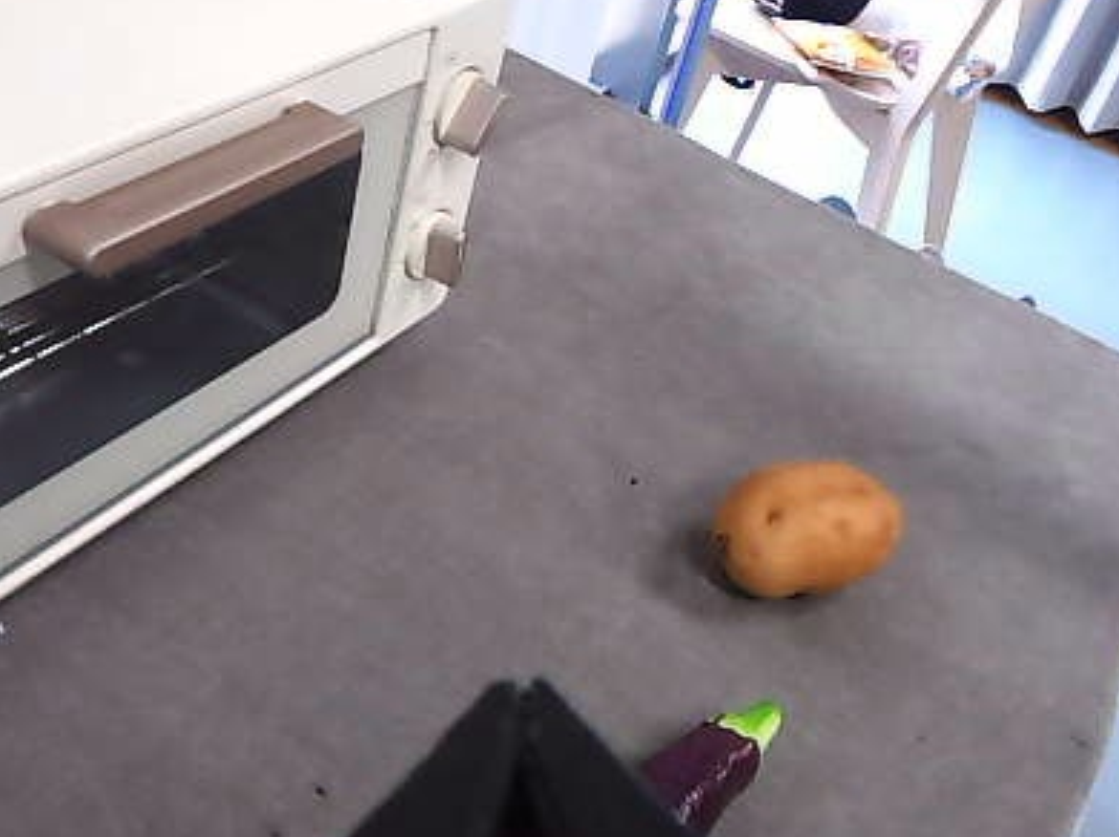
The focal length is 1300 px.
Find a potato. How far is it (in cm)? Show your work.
Location: (804, 525)
Opposite edges: (717, 539), (901, 513)
Size in pixels = √((901 - 717)² + (539 - 513)²) = 186 px
Actual size ≈ 8.9 cm
Distance = focal length × actual size / size in pixels = 1300 × 8.9 / 186 = 62.2 cm
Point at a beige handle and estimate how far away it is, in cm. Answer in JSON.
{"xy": [104, 233], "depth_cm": 39.6}
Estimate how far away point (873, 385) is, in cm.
77.9
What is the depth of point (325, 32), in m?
0.50
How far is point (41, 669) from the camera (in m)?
0.50
